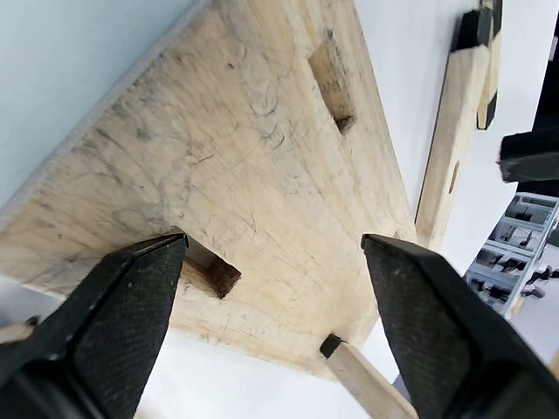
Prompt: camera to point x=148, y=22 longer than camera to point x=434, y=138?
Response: no

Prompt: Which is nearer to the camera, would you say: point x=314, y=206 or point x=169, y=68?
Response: point x=169, y=68

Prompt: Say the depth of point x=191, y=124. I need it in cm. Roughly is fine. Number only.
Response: 8

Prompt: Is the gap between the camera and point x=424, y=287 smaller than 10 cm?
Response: yes

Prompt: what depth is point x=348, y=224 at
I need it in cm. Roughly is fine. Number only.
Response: 14

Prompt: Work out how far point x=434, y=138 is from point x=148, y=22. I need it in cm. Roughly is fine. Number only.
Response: 23

